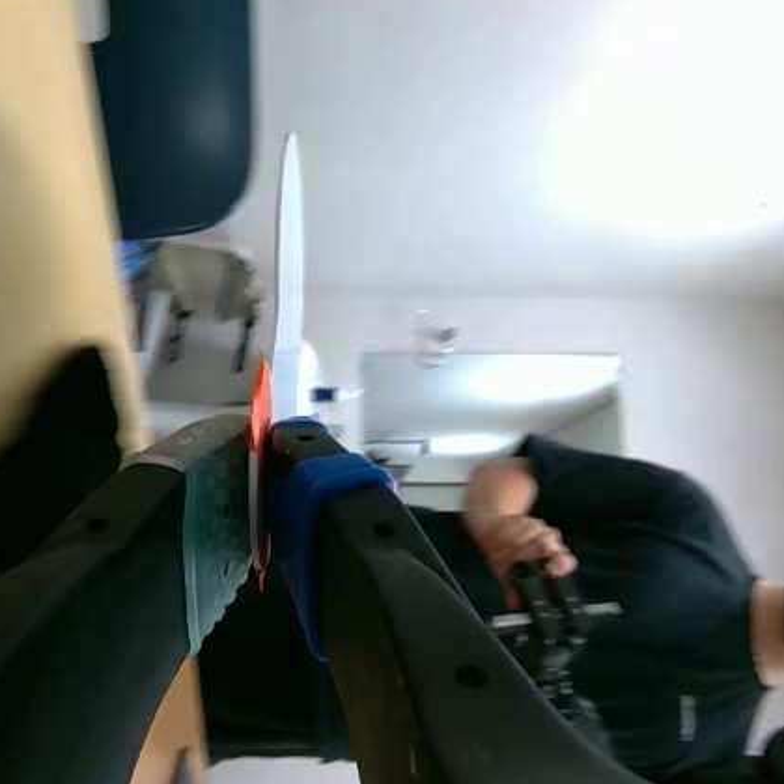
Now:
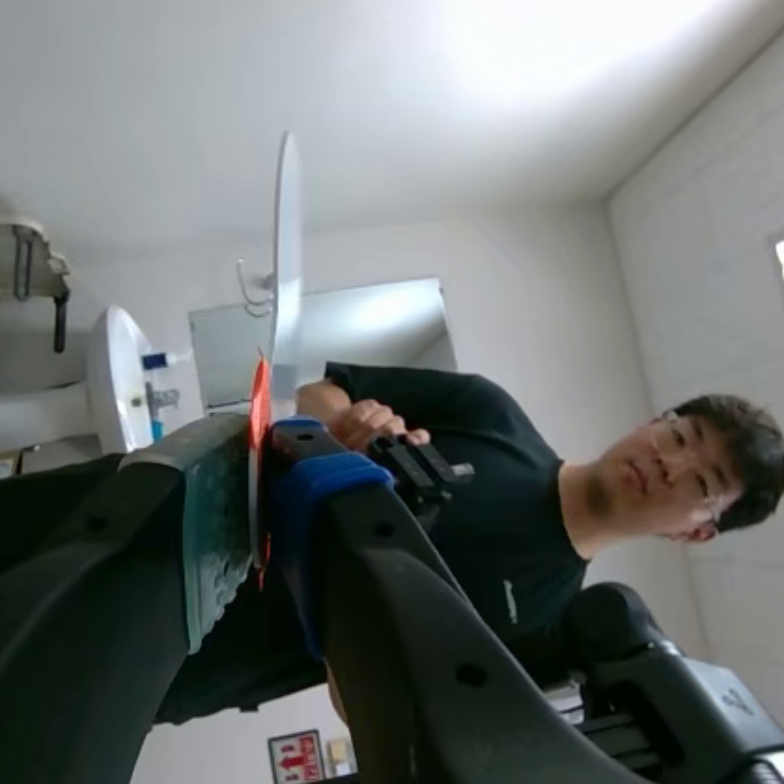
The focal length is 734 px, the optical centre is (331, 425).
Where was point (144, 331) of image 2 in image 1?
[320, 364]
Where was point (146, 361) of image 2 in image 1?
[317, 393]
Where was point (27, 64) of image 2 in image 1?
[278, 113]
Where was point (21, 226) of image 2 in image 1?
[232, 255]
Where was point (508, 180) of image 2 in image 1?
[711, 269]
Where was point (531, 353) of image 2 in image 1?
[705, 448]
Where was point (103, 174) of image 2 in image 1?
[317, 216]
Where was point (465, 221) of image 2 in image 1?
[656, 303]
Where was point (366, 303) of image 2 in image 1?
[540, 371]
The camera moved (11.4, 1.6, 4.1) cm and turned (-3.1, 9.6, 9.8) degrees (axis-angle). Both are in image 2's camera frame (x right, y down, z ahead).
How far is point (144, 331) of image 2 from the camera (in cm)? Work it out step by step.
Match in image 1: (320, 364)
Lens distortion: small
Without the rotation = (320, 364) rotated by (3.1, -9.6, -9.8) degrees = (182, 336)
Shift in x = 182 - 144 = 38 px
Pixels from centre = 182 - 331 = -149 px
Depth = (focal length × move right - pixels from centre × move ahead) / shift = (734 × 11.4 - (-149) × 4.1) / 38 = (8367.6 - (-610.9)) / 38 = 8978.5 / 38 = 236.3 cm
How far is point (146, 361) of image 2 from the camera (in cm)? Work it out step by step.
Match in image 1: (317, 393)
Lens distortion: small
Without the rotation = (317, 393) rotated by (3.1, -9.6, -9.8) degrees = (184, 366)
Shift in x = 184 - 146 = 38 px
Pixels from centre = 184 - 331 = -147 px
Depth = (focal length × move right - pixels from centre × move ahead) / shift = (734 × 11.4 - (-147) × 4.1) / 38 = (8367.6 - (-602.7)) / 38 = 8970.3 / 38 = 236.1 cm
